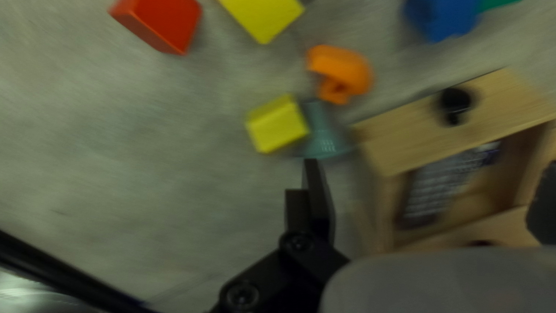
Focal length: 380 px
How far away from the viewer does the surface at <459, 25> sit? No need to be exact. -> Roughly 26 cm.
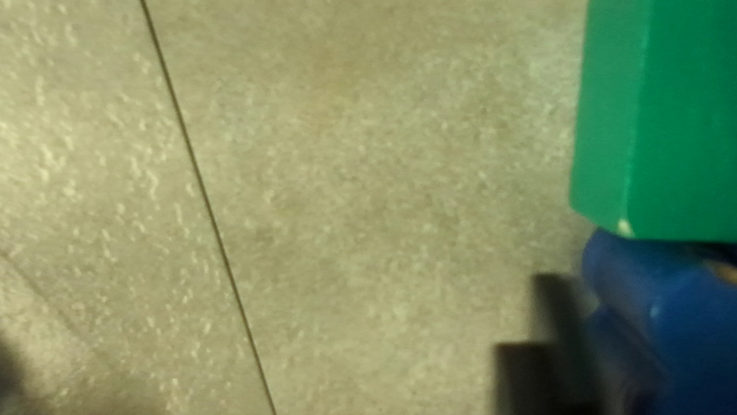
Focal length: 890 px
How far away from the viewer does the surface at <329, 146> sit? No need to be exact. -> Roughly 16 cm.
